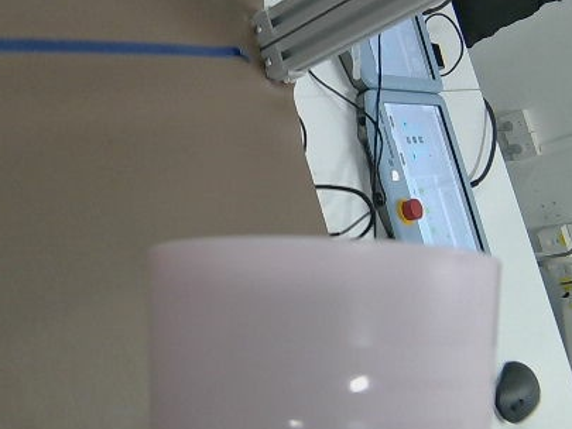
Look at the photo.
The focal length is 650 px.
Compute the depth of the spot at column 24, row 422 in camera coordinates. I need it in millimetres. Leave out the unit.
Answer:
372
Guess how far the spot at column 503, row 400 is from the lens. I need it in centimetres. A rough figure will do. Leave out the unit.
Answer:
97
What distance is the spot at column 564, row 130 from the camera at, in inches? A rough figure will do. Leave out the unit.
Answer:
91
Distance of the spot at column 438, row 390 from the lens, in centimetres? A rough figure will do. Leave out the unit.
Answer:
11
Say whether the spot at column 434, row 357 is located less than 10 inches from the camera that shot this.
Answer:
Yes.
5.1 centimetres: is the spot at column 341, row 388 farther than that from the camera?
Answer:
Yes.
